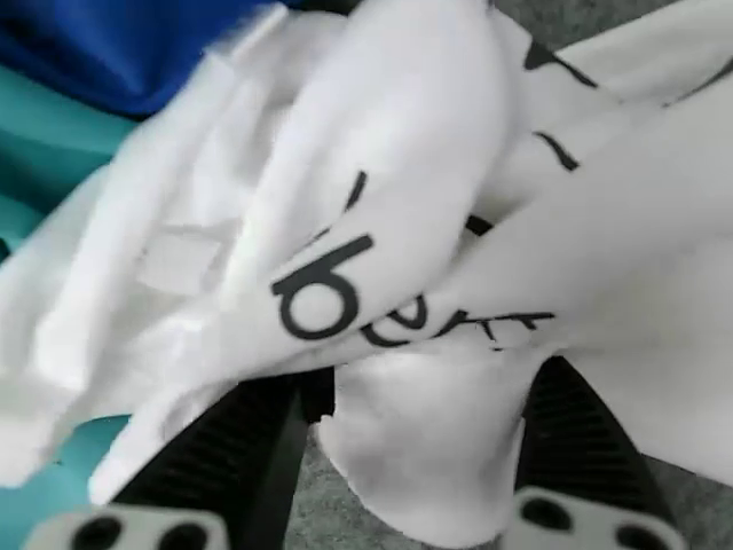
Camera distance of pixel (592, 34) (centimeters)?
~13.1cm

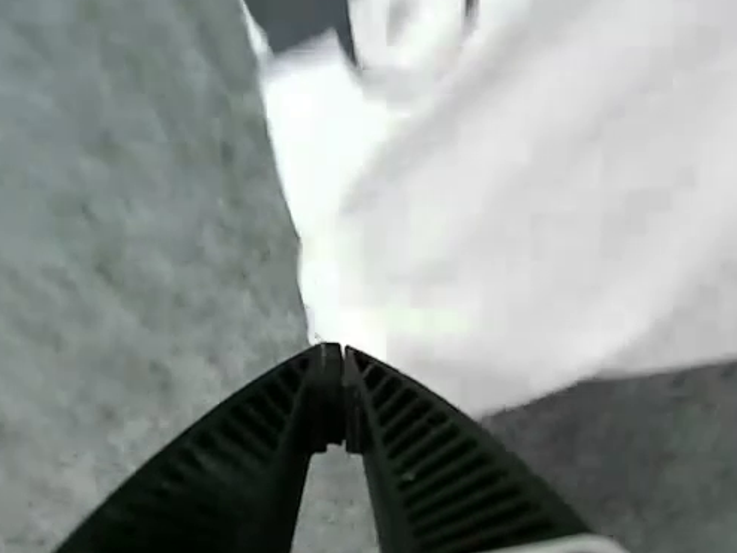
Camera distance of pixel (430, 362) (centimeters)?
~18.7cm

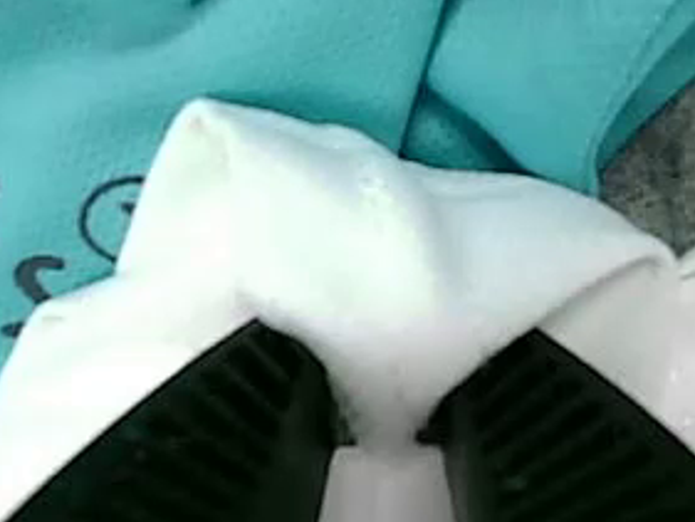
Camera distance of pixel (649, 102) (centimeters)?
~12.2cm

